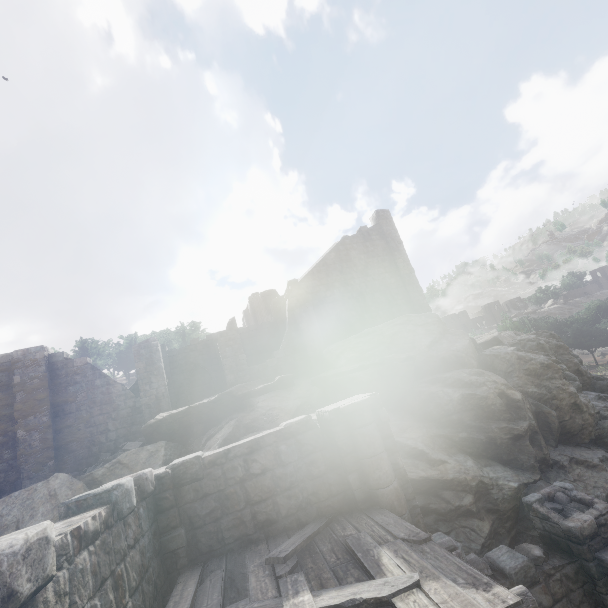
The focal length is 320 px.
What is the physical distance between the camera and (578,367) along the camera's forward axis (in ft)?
75.0

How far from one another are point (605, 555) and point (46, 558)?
415 inches

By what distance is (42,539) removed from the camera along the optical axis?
8.76 feet

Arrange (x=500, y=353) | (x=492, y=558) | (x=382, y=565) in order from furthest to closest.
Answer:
(x=500, y=353)
(x=492, y=558)
(x=382, y=565)

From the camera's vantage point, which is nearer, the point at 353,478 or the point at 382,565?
the point at 382,565

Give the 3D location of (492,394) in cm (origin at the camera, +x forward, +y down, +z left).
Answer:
(1291, 370, -766)

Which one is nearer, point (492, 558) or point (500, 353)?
point (492, 558)

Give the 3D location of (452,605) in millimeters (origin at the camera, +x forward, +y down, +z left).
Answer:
(3429, 3273, -1612)

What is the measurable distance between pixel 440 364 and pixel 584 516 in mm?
8710

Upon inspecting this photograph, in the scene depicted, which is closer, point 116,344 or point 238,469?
point 238,469

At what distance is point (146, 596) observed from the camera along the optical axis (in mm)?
4646

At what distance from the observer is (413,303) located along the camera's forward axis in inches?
970

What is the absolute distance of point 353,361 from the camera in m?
17.9

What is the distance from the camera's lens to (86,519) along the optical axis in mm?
3603

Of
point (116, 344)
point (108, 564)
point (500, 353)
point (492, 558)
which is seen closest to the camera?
point (108, 564)

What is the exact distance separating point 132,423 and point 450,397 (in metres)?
16.0

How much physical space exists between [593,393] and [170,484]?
25379mm

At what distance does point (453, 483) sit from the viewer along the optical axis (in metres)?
10.3

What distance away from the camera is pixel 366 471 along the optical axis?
6.80 meters

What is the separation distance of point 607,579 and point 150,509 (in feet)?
32.8

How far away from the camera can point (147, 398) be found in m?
17.4

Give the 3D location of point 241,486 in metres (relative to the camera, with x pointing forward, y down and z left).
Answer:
(6.56, 3.77, 1.28)

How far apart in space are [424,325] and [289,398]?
8623mm
